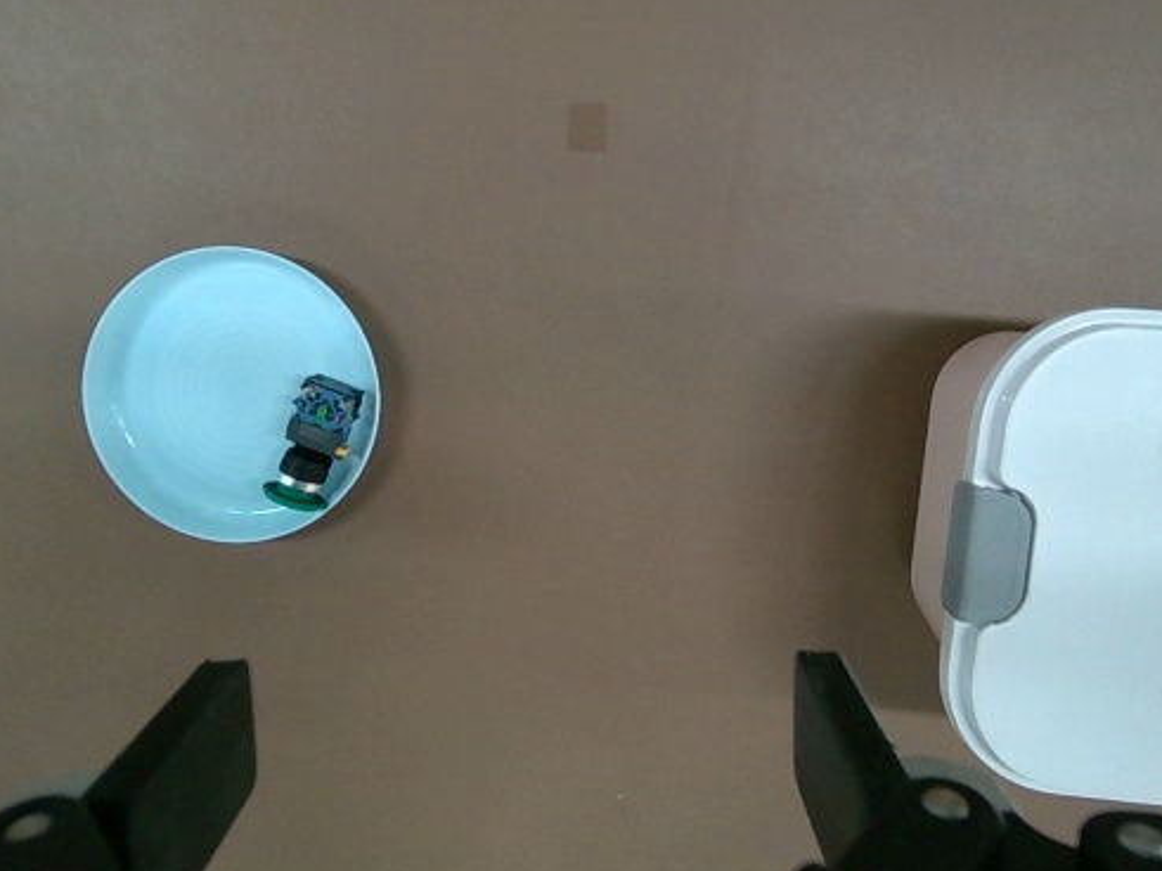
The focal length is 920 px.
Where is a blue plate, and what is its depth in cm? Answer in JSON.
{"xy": [190, 375], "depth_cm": 58.0}
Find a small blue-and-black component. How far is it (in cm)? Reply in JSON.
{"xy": [315, 429], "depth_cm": 54.8}
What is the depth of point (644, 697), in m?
0.596
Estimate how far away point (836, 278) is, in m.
0.571
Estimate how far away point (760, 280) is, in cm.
57.2
